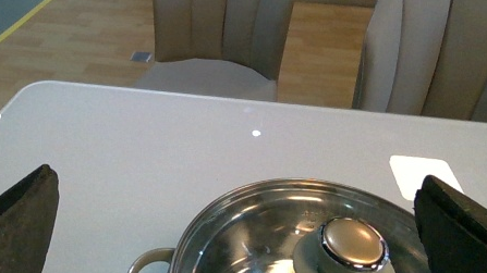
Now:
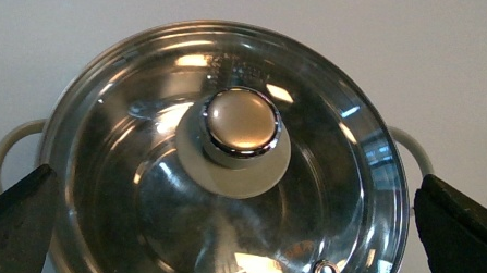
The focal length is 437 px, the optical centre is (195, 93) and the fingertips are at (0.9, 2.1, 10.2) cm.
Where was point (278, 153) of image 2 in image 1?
out of view
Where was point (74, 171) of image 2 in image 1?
out of view
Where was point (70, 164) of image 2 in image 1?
out of view
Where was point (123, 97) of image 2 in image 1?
[239, 238]
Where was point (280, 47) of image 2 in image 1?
[373, 206]
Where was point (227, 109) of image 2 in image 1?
[340, 231]
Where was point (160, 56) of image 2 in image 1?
[269, 206]
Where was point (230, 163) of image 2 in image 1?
out of view
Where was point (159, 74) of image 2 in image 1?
[268, 223]
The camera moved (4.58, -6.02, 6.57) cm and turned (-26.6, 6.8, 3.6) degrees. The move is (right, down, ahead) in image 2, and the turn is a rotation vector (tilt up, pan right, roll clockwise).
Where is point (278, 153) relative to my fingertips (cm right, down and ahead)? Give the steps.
In image 1: out of view, so can't triangulate
Depth ~ 25.5 cm
Right of the camera = (x - centre x) * depth / focal length = (278 - 195) * 25.5 / 437 = 4.8 cm
Down from the camera = (y - centre y) * depth / focal length = (153 - 93) * 25.5 / 437 = 3.5 cm
Offset = (right, down, depth) - fingertips = (4.8, 3.5, 25.5) - (0.9, 2.1, 10.2) = (3.9, 1.4, 15.3) cm
Between the fingers? no
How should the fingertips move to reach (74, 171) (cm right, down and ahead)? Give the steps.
In image 1: out of view, so can't triangulate
Depth ~ 29.9 cm
Right of the camera = (x - centre x) * depth / focal length = (74 - 195) * 29.9 / 437 = -8.3 cm
Down from the camera = (y - centre y) * depth / focal length = (171 - 93) * 29.9 / 437 = 5.3 cm
Offset = (right, down, depth) - fingertips = (-8.3, 5.3, 29.9) - (0.9, 2.1, 10.2) = (-9.2, 3.2, 19.7) cm
Between the fingers? no
